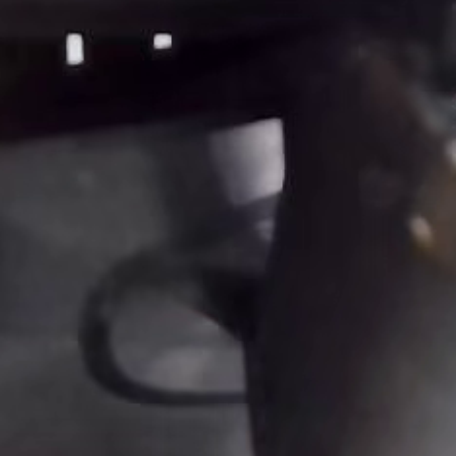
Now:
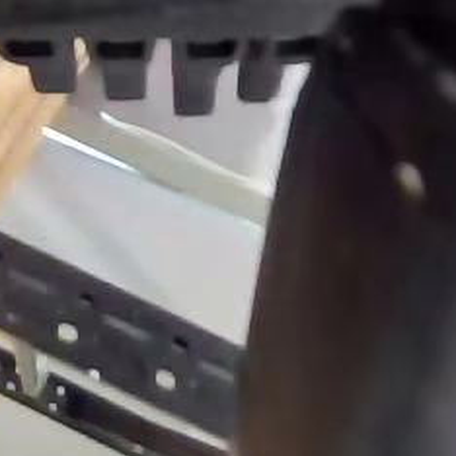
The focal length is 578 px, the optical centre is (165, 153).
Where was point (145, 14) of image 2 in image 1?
on the gripper
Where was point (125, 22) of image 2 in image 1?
on the gripper
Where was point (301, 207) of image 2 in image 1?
on the gripper
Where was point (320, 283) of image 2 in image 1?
on the gripper
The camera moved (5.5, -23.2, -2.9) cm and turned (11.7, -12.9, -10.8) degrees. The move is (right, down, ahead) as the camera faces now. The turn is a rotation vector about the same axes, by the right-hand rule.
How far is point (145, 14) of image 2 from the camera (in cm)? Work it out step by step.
Same point in image 1: it moves with the camera, so can't triangulate
Estimated depth ~ 6.7 cm
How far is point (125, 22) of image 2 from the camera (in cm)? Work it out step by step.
Same point in image 1: it moves with the camera, so can't triangulate
Estimated depth ~ 7.1 cm
